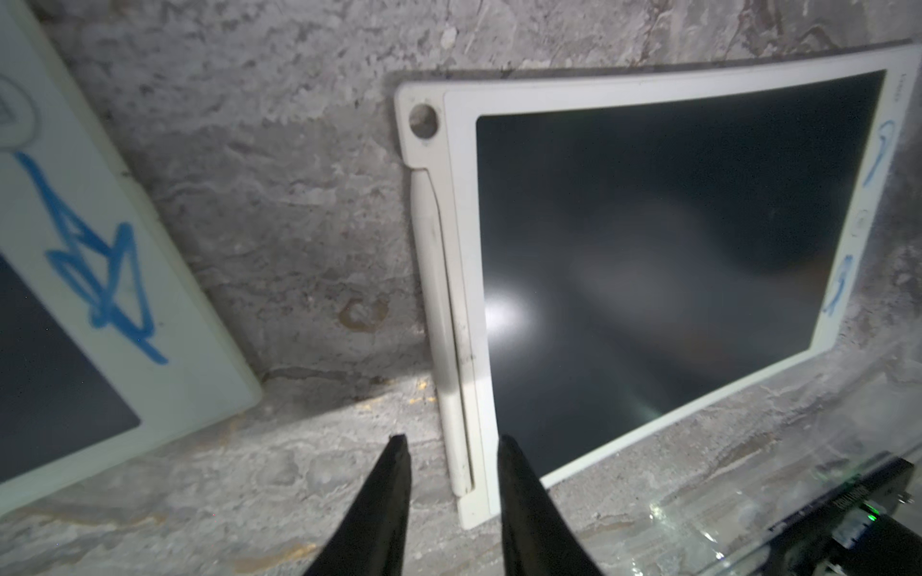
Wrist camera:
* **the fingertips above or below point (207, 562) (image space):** above
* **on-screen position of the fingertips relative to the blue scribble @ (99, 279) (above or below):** below
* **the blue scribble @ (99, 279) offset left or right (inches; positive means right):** -3
